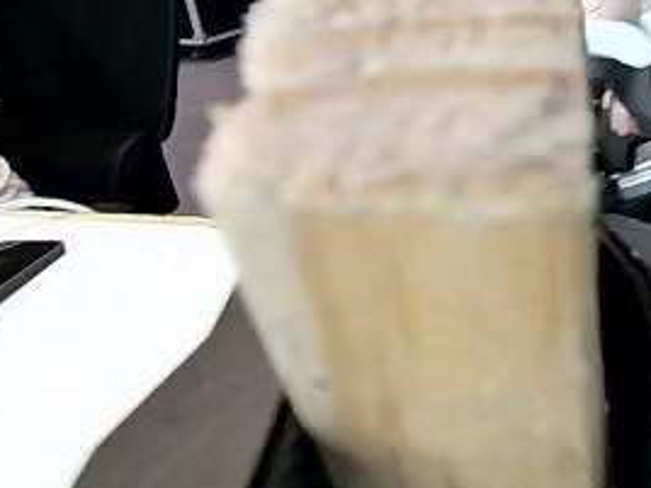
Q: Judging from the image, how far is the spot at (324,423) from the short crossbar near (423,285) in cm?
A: Just about 1.7 cm.
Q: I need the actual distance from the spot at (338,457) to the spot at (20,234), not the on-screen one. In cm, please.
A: Best guess: 83.5 cm.
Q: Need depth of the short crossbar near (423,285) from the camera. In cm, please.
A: 5.4 cm, roughly.
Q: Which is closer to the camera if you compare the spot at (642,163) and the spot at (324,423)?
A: The spot at (324,423) is nearer.
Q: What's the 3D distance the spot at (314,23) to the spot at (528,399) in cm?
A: It's about 3.5 cm.
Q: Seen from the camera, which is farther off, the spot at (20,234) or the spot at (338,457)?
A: The spot at (20,234) is further.
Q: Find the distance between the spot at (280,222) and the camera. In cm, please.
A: That's 5.5 cm.
